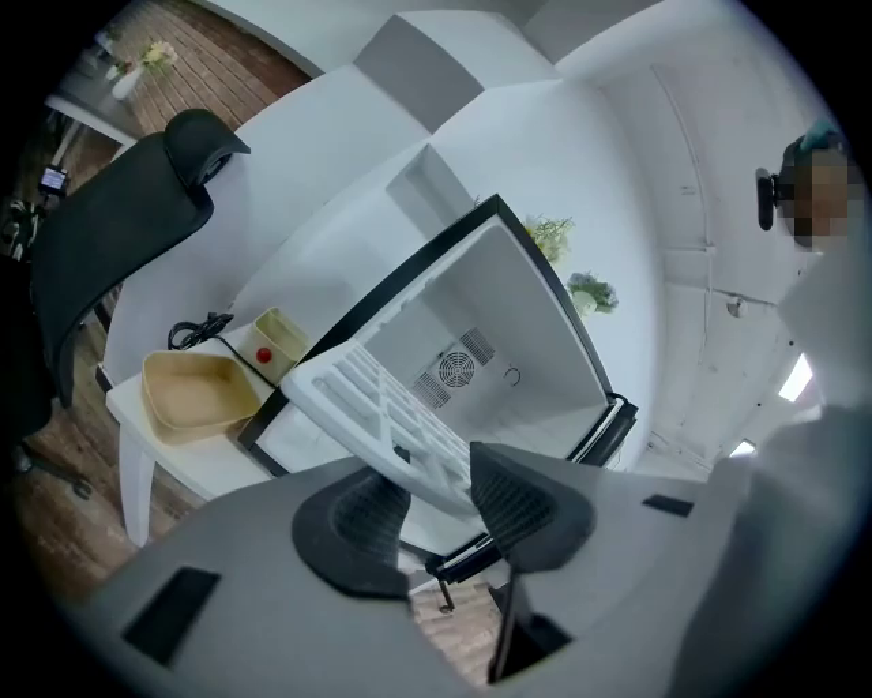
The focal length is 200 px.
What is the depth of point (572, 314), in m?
0.252
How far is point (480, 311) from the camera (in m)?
0.420
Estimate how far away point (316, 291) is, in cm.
59.9
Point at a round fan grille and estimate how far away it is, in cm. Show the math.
Position in the image: (455, 370)
Edge pixels: (456, 352), (456, 387)
Size in pixels = 387 − 352 = 35 px
Real size ≈ 7.9 cm
Distance from the camera = focal length × real size / size in pixels = 200 × 7.9 / 35 = 45.1 cm
